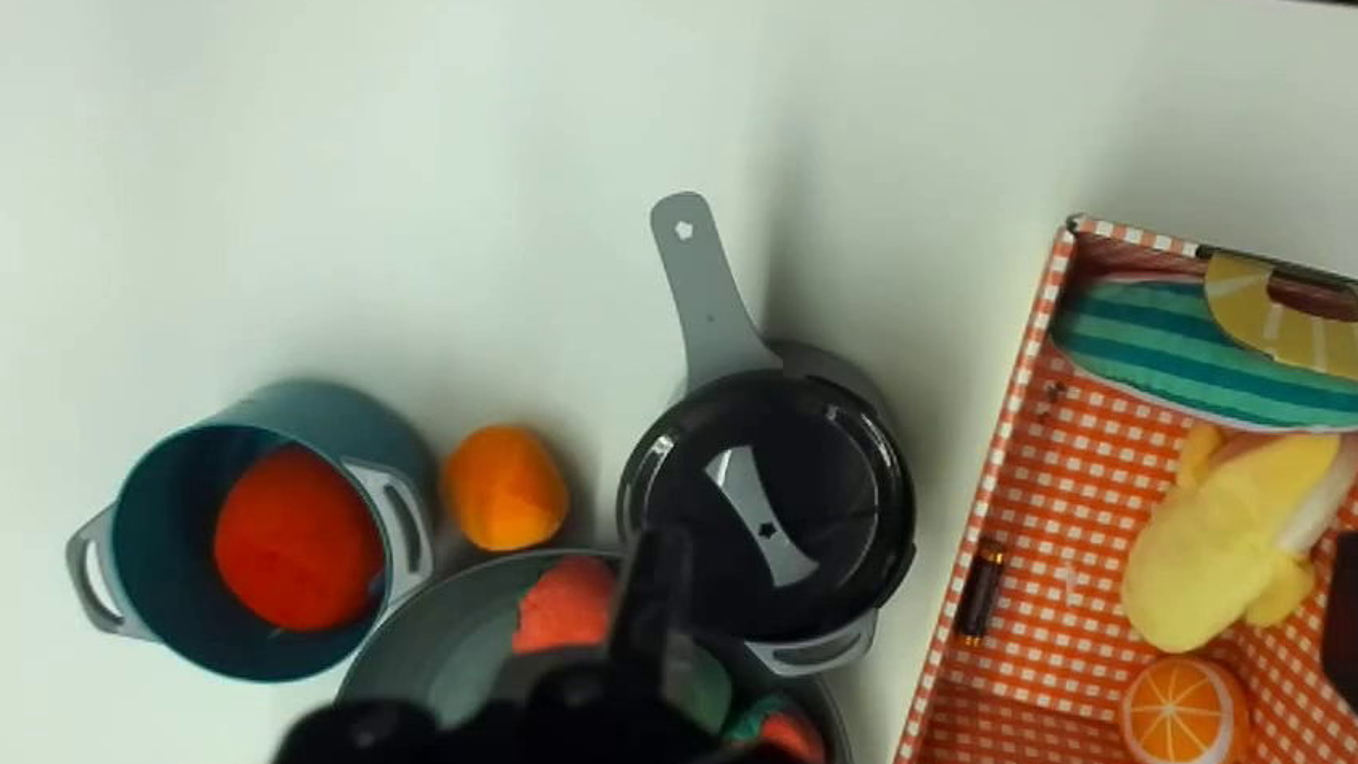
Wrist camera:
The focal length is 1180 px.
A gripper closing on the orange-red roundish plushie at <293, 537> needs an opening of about 7.4 cm.
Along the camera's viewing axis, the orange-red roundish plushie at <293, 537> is 48.0 cm out.
